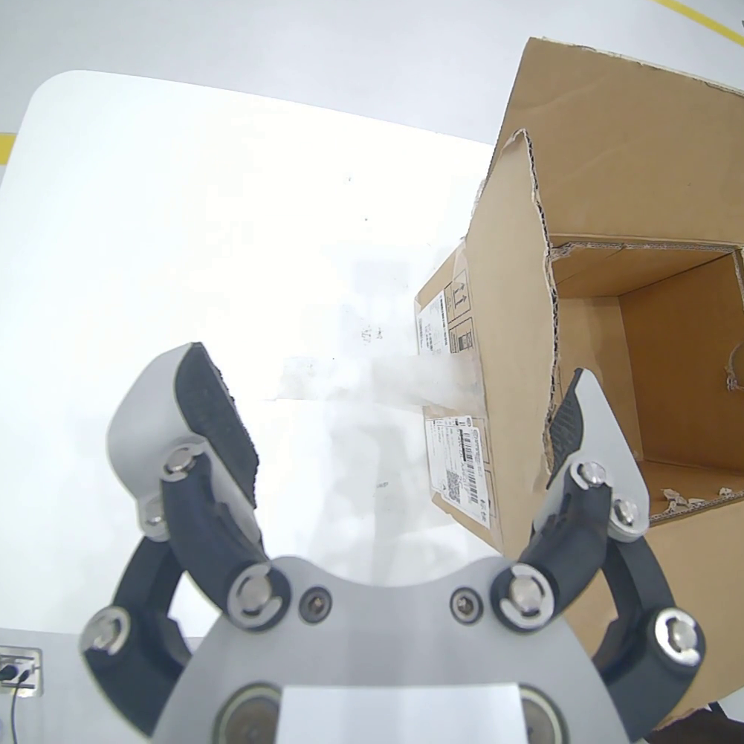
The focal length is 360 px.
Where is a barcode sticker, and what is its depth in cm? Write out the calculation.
Position in the image: (455, 456)
Edges: (450, 417), (462, 510)
Span in pixels = √((462 − 450)² + (510 − 417)²) = 94 px
Physical span ≈ 7.6 cm
Depth = focal length × physical span / span in pixels = 360 × 7.6 / 94 = 29.1 cm
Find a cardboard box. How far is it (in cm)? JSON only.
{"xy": [631, 183], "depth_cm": 26.1}
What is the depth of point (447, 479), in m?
0.327
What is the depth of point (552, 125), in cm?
22.1
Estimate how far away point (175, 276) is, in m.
0.366
